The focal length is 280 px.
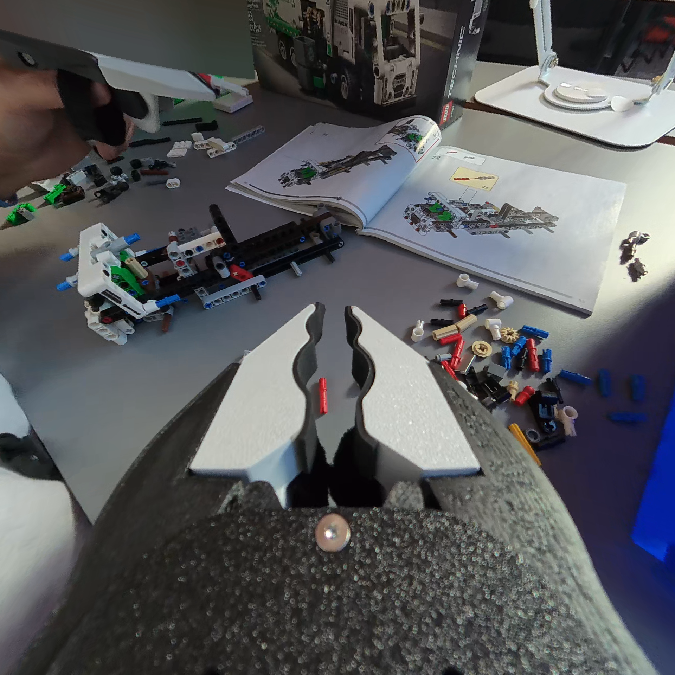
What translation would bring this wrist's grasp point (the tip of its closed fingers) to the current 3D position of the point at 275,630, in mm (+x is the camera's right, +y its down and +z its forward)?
(-8, 56, -113)

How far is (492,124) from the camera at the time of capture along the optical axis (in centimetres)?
36.5

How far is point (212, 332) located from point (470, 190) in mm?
285

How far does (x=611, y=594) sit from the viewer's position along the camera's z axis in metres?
0.128

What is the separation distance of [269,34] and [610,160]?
1.598 ft

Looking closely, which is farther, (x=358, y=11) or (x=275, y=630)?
(x=358, y=11)

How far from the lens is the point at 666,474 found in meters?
0.139

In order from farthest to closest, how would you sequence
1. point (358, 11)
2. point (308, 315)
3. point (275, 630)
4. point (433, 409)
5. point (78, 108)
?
point (358, 11), point (78, 108), point (308, 315), point (433, 409), point (275, 630)

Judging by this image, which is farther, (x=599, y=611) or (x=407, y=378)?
(x=407, y=378)

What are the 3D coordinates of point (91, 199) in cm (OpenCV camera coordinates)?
(-30.4, -17.1, 35.1)

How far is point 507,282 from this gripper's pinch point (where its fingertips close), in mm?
155

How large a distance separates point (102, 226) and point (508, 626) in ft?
0.941

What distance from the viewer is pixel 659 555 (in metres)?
0.126

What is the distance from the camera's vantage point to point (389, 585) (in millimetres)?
43

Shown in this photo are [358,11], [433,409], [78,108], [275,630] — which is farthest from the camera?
[358,11]

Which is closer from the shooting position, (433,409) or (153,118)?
(433,409)

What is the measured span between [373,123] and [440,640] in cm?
49.4

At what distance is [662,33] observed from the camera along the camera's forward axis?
3.459 ft

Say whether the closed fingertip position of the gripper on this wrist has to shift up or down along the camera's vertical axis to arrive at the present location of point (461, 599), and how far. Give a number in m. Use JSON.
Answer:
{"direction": "down", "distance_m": 0.054}

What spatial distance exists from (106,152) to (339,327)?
0.254 meters

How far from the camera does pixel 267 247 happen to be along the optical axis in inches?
9.57

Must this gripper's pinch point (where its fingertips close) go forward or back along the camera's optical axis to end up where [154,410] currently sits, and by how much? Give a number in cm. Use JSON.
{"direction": "forward", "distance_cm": 4.2}

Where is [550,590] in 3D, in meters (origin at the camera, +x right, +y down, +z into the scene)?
(0.032, 0.038, 0.043)

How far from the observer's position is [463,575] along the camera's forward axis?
0.045 m

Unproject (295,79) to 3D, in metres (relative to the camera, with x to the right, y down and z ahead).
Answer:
(-0.066, -0.405, 0.445)

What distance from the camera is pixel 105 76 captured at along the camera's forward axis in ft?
0.582

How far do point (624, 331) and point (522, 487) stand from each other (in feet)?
0.697
